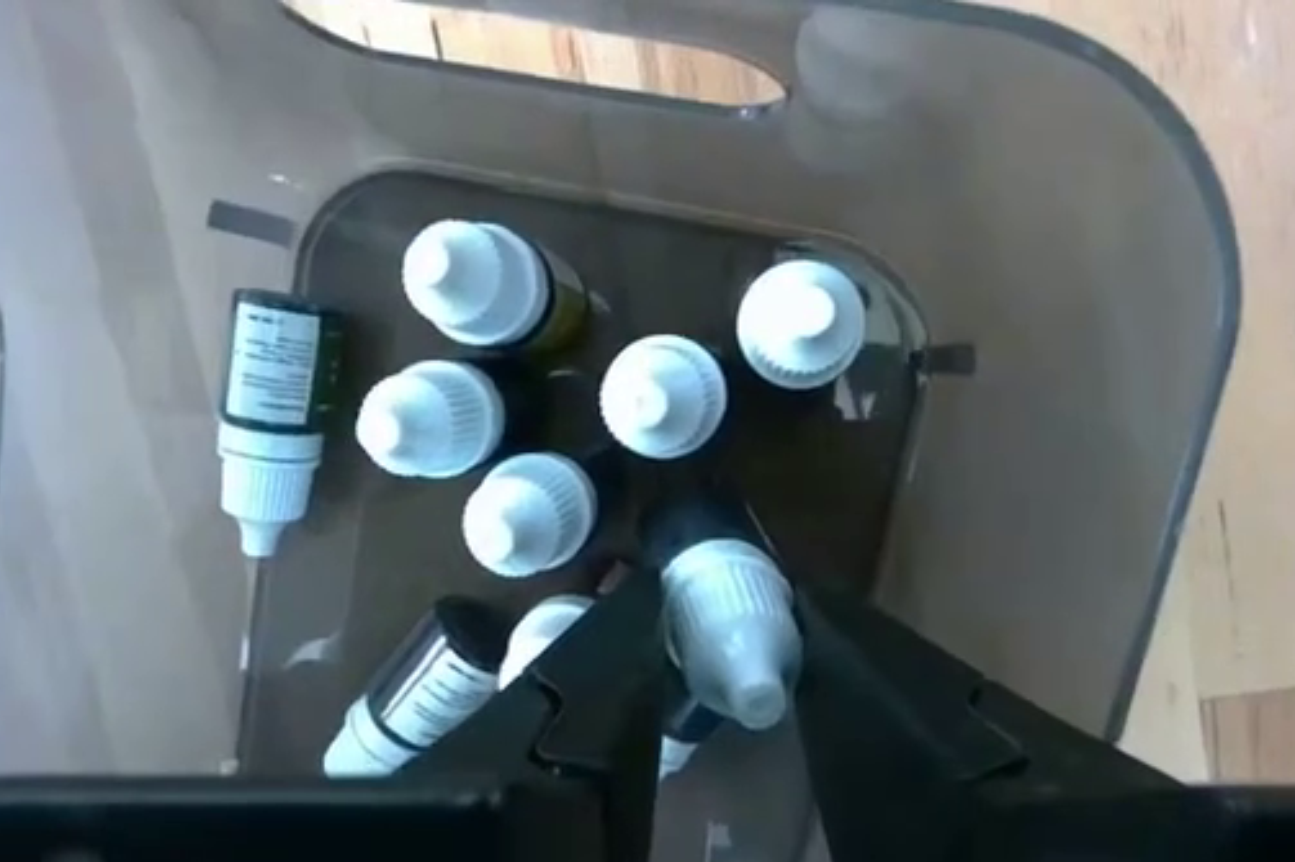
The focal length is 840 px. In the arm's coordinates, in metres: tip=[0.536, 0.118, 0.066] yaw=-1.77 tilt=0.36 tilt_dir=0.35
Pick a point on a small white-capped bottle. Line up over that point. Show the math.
Small white-capped bottle: at (799, 325)
Going straight down, the gripper lands at: (742, 616)
Error right in the picture ≈ 0.007 m
Error up in the picture ≈ 0.038 m
Picture right, in the arm's axes = (cos(yaw), sin(yaw)) = (cos(-1.77), sin(-1.77)) = (-0.198, -0.980)
Picture up, in the arm's axes = (-sin(yaw), cos(yaw)) = (0.980, -0.198)
Move = error right × picture right + error up × picture up = 0.007 × (-0.198, -0.980) + 0.038 × (0.980, -0.198) = (0.036, -0.014) m
Target = tip + move = (0.536, 0.118) + (0.036, -0.014) = (0.572, 0.104) m
Length of the move = √(0.036² + (-0.014)²) = 0.039 m
Lined up already (within 0.02 m)? 0.039 ≥ 0.02, so no
